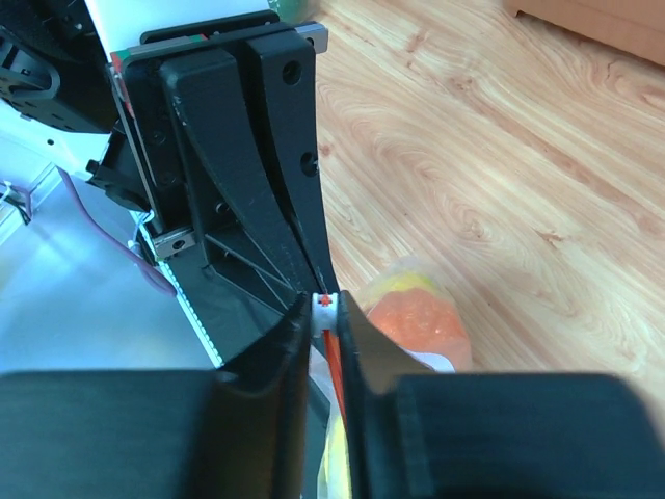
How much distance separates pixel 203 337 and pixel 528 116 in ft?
1.387

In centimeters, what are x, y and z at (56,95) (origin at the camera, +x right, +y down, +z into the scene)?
(-14.0, -7.9, 20.5)

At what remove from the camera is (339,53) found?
519mm

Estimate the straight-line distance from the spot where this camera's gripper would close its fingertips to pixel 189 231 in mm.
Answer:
75

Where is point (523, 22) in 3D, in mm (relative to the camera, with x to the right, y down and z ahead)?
(211, -243, 429)

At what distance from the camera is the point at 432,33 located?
47.2 centimetres

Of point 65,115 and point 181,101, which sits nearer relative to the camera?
point 181,101

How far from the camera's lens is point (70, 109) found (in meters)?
0.214

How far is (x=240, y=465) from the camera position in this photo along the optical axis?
0.042 meters

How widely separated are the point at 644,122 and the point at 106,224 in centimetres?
66.4

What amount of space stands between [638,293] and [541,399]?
37.0cm

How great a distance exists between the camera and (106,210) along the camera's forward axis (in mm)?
605

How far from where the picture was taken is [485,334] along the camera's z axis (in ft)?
1.165

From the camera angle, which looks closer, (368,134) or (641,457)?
(641,457)

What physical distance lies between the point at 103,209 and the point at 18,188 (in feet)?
0.759

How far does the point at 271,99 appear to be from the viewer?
0.129 meters

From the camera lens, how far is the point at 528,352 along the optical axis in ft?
1.110

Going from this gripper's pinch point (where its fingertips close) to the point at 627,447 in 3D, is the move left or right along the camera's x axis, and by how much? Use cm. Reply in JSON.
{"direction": "right", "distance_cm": 2.4}

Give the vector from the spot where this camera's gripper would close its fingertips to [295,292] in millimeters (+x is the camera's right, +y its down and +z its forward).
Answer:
(-12, -3, 10)

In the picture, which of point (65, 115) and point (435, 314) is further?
point (435, 314)

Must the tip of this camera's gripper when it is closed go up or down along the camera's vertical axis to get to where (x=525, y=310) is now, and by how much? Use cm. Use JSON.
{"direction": "down", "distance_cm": 3.4}

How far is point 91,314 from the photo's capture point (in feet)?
1.814

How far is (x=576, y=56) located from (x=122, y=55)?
1.436 ft

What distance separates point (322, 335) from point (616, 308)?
0.960ft

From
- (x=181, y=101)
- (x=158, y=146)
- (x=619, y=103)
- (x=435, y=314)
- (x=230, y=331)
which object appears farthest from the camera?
(x=230, y=331)

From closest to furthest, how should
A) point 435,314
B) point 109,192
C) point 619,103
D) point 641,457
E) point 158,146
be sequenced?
point 641,457
point 158,146
point 435,314
point 619,103
point 109,192

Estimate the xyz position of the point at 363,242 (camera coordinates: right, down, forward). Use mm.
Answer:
(37, -5, 428)
